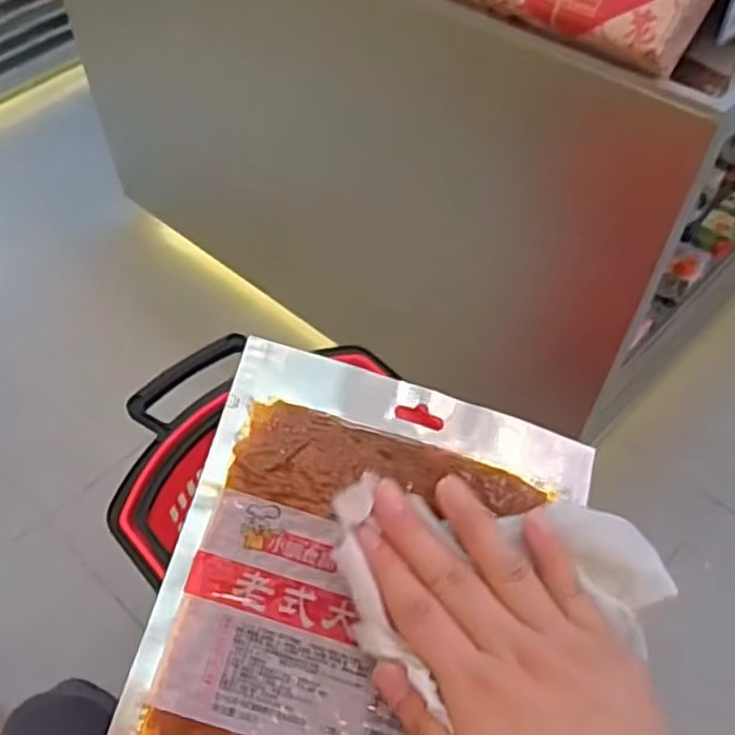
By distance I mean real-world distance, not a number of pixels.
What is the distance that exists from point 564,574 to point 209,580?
15.7cm

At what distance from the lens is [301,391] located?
0.35m

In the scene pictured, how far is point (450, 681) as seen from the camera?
0.29m

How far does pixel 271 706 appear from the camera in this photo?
30.0 cm

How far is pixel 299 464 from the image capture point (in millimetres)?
333

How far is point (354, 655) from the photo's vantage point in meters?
0.32

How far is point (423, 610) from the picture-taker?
0.30 meters

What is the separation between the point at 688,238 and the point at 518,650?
1172 mm

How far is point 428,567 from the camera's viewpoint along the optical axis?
1.025 feet

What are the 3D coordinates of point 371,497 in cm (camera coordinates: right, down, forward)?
(0.1, 5.9, 31.8)

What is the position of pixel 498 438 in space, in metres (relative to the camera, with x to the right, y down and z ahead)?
(0.065, 0.039, 0.377)

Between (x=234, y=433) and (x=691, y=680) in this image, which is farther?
(x=691, y=680)

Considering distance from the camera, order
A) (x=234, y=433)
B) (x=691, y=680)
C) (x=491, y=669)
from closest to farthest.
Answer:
(x=491, y=669) → (x=234, y=433) → (x=691, y=680)

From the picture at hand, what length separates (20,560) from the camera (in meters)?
1.15

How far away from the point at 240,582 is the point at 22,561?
1.01 metres

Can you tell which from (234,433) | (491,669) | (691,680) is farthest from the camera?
(691,680)

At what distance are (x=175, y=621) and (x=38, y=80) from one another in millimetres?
1847

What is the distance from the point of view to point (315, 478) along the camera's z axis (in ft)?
1.09

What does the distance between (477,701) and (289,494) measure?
0.394ft

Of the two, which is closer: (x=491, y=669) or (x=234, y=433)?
(x=491, y=669)

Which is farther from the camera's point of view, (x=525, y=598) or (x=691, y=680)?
(x=691, y=680)

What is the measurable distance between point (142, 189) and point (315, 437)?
1.37 m

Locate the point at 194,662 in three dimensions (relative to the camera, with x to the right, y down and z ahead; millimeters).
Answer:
(-76, 130, 301)
